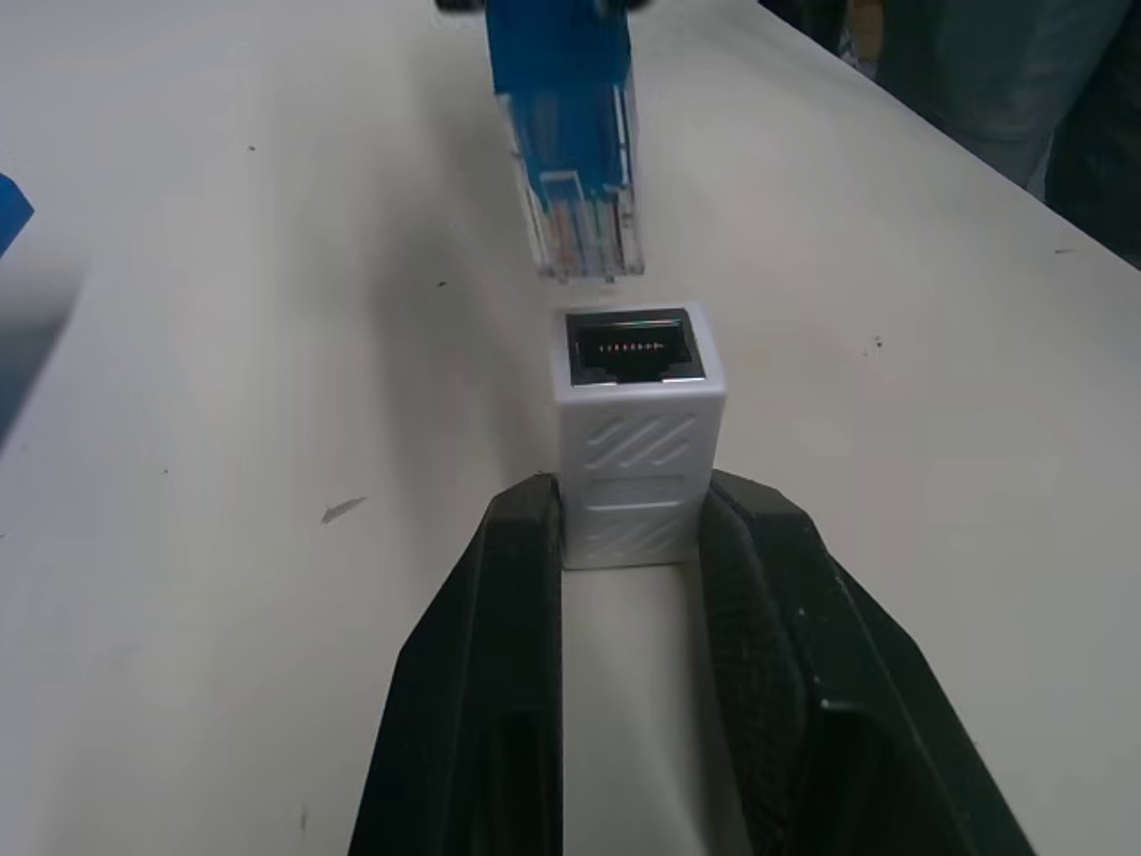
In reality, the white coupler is 2 centimeters wide.
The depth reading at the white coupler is 9 centimeters.
